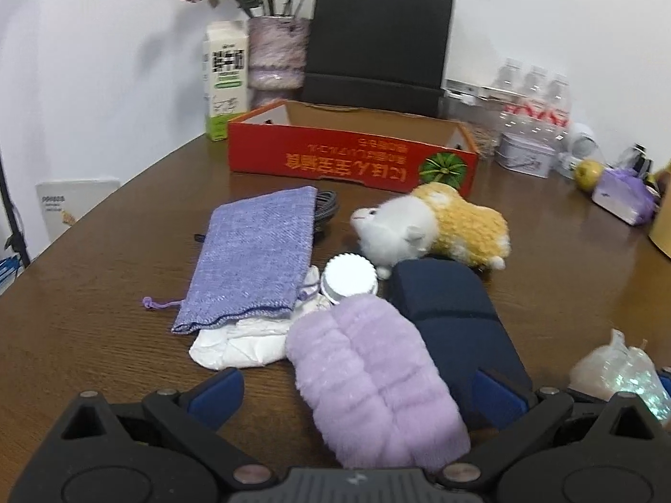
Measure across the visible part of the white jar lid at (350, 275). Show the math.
Real size ≈ 3.9 cm
Opposite edges: (321, 283), (375, 269)
Size in the image = √((375 - 321)² + (283 - 269)²) = 56 px
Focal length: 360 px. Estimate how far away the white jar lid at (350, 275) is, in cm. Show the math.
Depth = focal length · real size / size in the image = 360 · 3.9 / 56 = 25.1 cm
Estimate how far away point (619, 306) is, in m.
0.291
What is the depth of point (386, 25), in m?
0.503
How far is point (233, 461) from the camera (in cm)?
6.3
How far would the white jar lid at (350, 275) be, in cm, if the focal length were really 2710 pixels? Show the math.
Depth = focal length · real size / size in the image = 2710 · 3.9 / 56 = 188.7 cm
